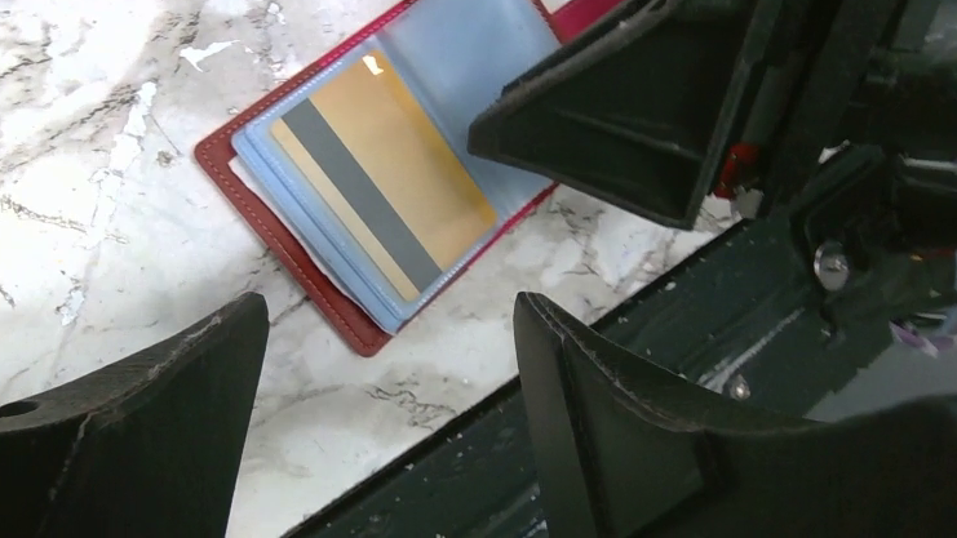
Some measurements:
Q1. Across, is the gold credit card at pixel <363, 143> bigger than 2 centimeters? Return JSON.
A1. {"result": true}

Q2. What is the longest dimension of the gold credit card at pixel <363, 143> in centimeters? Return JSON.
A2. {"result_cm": 8.7}

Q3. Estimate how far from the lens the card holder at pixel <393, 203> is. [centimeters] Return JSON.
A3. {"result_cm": 22.1}

